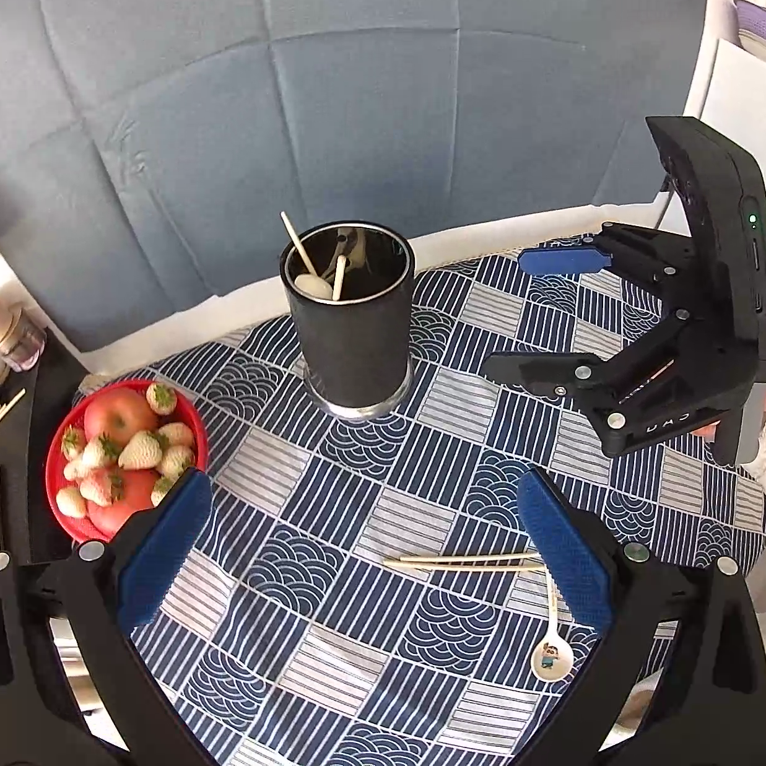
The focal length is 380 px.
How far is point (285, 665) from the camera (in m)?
0.25
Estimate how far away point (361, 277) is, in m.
0.35
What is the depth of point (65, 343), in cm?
43.2
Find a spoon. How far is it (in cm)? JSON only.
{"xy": [550, 655], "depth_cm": 23.4}
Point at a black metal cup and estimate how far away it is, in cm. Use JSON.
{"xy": [355, 339], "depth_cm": 29.1}
